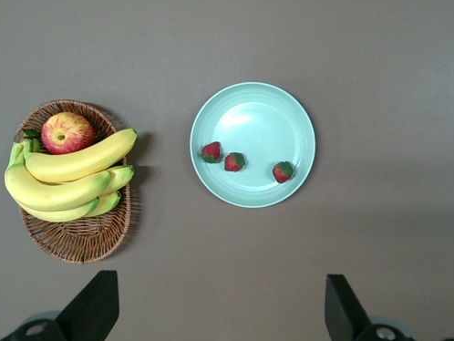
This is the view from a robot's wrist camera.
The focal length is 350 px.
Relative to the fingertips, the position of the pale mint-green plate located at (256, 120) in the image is higher.
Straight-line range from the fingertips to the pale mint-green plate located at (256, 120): 43.4 cm.
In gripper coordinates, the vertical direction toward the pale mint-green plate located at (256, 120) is up.
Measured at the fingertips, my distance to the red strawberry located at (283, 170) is 39.8 cm.
